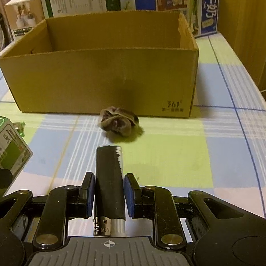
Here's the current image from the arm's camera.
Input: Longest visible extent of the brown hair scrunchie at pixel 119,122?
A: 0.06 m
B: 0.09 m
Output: A
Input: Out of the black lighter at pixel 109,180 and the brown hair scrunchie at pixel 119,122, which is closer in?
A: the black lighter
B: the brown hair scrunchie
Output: A
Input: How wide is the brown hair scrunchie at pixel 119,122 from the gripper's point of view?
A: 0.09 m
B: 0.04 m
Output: B
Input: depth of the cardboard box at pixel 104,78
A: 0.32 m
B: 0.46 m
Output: A
